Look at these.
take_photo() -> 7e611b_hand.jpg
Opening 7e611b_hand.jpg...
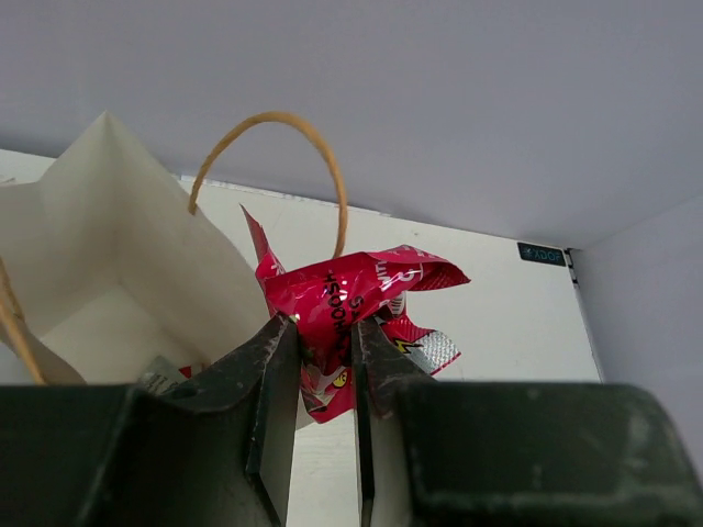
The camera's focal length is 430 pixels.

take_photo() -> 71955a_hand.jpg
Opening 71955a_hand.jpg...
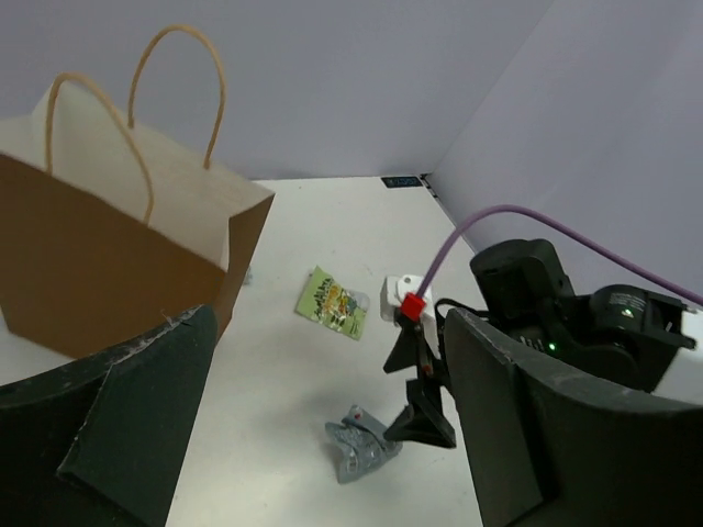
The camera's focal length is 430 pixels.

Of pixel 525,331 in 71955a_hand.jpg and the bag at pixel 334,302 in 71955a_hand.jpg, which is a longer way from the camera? The bag at pixel 334,302 in 71955a_hand.jpg is farther.
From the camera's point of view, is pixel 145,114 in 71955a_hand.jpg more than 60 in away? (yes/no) no
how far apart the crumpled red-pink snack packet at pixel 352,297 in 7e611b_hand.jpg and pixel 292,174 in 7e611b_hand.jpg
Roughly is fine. Estimated: 18 in.
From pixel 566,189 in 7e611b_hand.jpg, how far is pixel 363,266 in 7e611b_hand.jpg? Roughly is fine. ~23 in
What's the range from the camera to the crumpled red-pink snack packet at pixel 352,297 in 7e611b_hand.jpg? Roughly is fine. 5 in.
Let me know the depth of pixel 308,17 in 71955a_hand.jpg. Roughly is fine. That's 23 in.
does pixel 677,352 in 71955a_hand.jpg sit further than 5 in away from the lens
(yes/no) yes
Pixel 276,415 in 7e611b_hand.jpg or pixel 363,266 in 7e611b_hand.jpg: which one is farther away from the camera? It would be pixel 363,266 in 7e611b_hand.jpg.
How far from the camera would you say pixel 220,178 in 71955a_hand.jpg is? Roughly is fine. That's 15 in.
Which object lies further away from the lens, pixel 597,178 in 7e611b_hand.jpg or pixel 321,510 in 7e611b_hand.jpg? The more distant is pixel 597,178 in 7e611b_hand.jpg.
